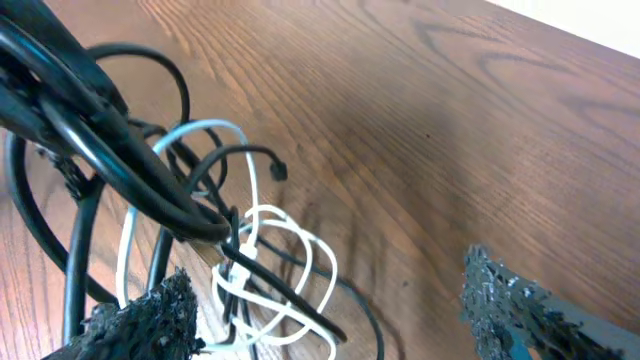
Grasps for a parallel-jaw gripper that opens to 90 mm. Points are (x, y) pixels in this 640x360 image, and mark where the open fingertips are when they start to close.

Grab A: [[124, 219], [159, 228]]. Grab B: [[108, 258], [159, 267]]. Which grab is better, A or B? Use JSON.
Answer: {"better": "B", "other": "slips"}

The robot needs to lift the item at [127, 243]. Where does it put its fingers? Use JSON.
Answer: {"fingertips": [[103, 246], [153, 258]]}

